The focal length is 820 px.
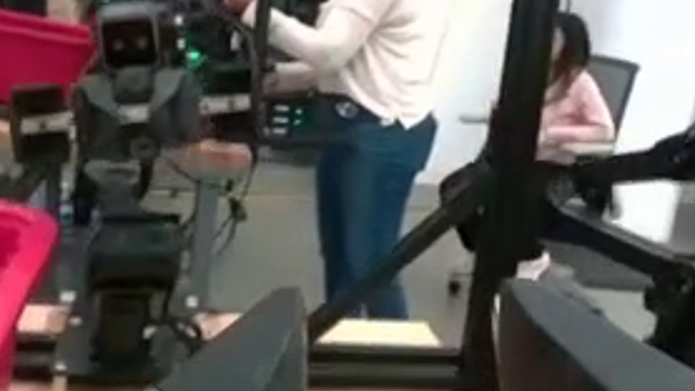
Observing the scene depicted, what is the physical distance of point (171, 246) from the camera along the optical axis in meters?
0.760

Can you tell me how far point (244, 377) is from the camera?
7.6 cm

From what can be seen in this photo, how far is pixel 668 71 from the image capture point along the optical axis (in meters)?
4.431

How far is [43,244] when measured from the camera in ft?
1.802

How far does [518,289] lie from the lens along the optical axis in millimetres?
102

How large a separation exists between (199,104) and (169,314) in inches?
11.67

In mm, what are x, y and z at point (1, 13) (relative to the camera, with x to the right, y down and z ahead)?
(-1064, -559, 2463)

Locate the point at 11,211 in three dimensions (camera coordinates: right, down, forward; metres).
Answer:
(-0.250, 0.012, 0.599)

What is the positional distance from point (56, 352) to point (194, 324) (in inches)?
5.69

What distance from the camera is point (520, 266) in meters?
0.840

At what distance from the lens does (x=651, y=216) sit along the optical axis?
481.4 centimetres

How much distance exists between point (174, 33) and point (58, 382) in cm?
36.3

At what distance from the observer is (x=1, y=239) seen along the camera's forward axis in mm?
595

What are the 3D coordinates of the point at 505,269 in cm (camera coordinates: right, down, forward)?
(16.0, 7.5, 83.1)

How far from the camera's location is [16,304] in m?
0.442
